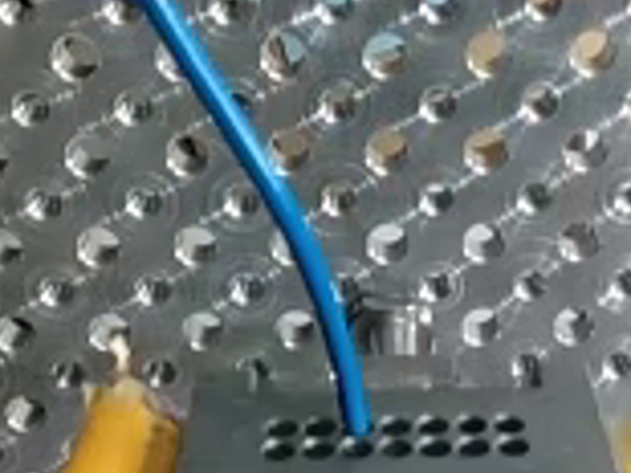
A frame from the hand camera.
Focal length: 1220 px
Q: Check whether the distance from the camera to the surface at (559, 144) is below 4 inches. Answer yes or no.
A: No.
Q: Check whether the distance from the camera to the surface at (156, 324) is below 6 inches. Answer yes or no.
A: No.
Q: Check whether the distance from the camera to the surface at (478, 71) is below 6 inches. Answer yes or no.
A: No.
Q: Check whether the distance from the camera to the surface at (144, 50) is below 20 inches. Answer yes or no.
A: Yes.
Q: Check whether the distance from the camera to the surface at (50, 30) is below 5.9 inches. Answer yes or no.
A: No.
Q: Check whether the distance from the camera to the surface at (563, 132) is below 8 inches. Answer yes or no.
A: No.
